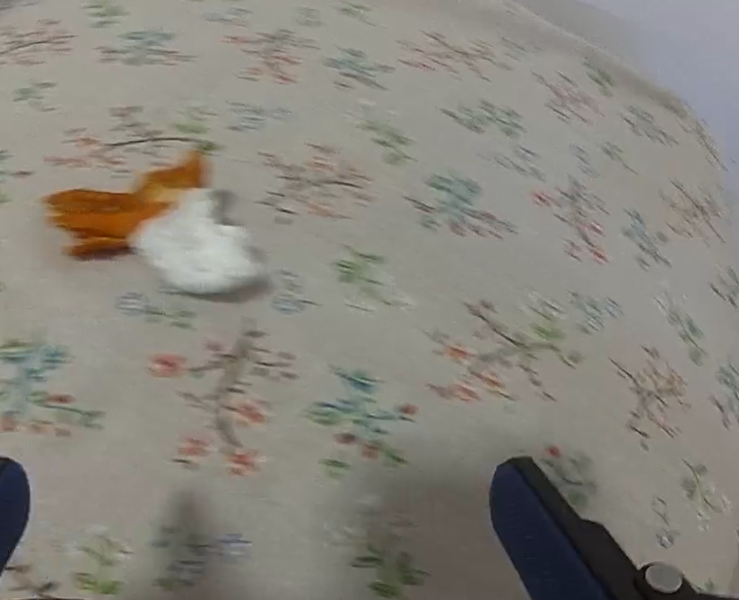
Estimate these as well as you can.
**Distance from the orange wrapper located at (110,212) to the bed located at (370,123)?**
14.9 cm

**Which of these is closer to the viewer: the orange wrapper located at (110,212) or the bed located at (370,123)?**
The orange wrapper

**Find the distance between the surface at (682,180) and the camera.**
34.9 cm

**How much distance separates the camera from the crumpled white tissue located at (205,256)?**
19.8 cm

